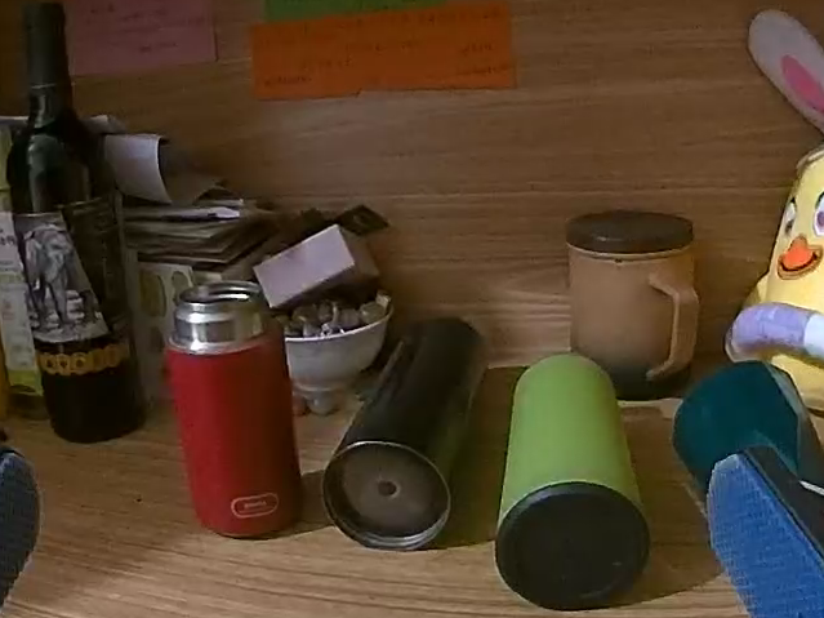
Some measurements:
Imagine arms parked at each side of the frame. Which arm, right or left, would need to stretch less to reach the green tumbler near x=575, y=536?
Right
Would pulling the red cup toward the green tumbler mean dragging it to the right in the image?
Yes
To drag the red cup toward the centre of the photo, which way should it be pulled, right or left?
Right
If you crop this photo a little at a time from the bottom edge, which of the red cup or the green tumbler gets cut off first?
The green tumbler
